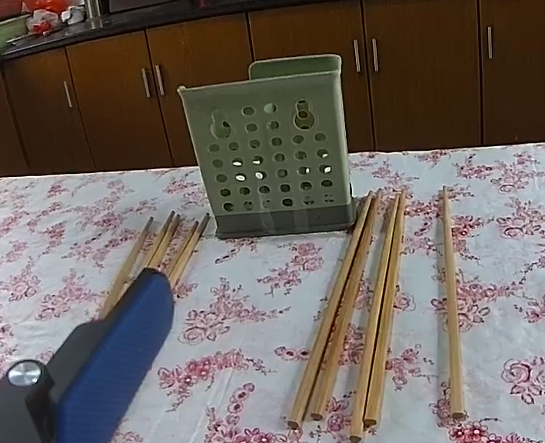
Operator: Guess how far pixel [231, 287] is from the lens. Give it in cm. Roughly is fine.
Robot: 36 cm
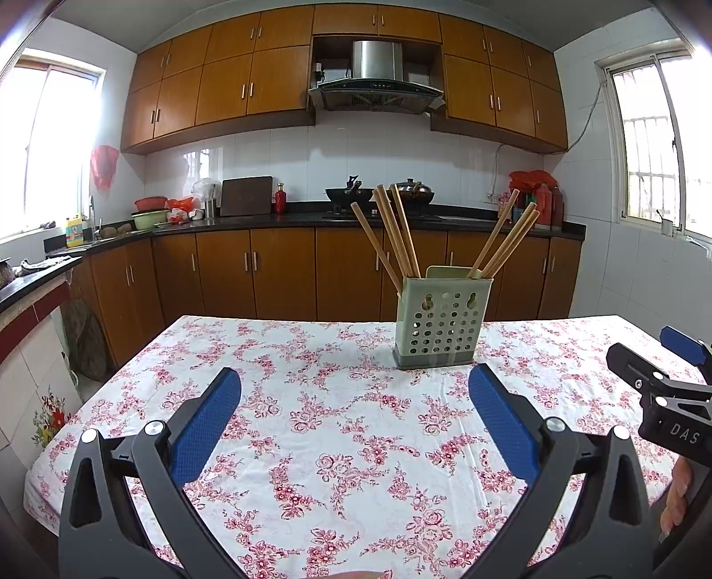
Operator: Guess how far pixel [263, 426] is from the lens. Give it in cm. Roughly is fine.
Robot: 26 cm
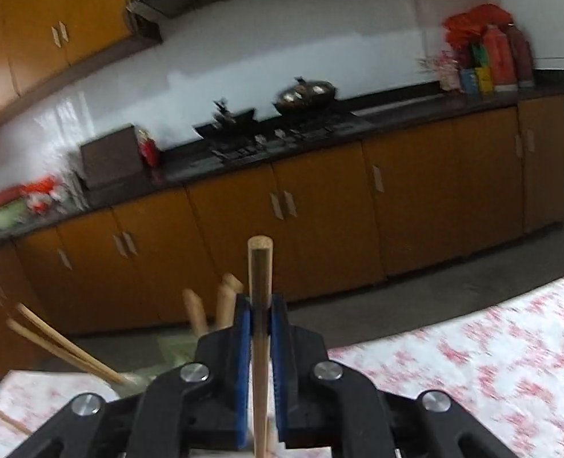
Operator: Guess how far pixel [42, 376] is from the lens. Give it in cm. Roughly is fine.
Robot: 52 cm
